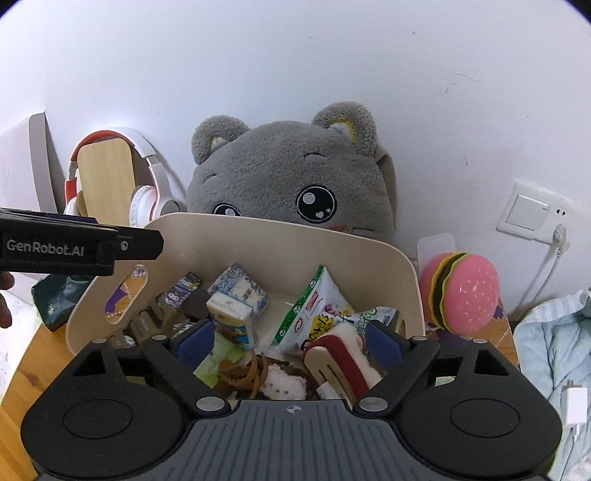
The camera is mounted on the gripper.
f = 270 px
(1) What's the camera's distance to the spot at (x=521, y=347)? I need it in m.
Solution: approximately 0.313 meters
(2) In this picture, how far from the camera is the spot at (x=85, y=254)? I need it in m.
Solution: approximately 0.093 meters
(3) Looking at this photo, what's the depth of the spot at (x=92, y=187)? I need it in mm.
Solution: approximately 347 millimeters
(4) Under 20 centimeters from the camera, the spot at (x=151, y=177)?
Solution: no
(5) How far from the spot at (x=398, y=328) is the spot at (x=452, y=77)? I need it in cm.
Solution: approximately 27.3 centimeters
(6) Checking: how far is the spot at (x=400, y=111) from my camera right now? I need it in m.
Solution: approximately 0.256 meters
